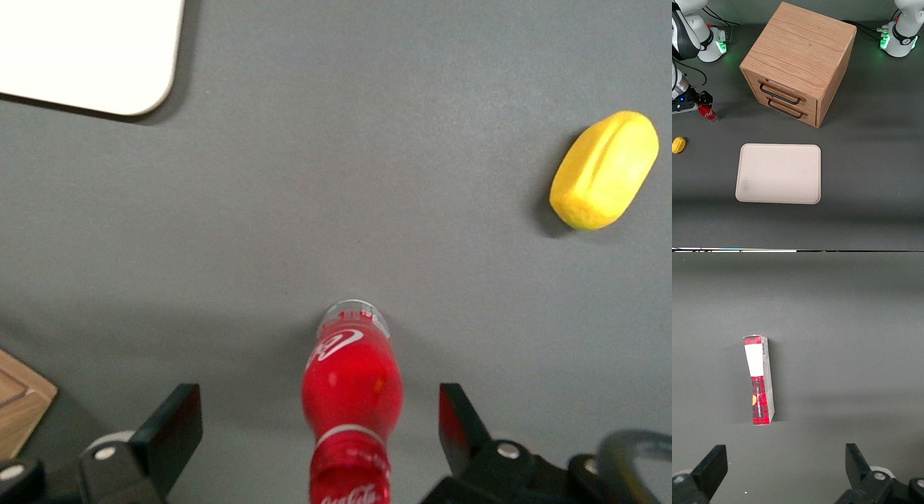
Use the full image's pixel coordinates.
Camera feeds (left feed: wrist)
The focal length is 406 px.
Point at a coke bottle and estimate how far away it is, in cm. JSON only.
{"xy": [351, 391], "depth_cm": 17.4}
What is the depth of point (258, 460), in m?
0.319
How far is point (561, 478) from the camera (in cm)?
9.2
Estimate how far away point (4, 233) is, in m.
0.308
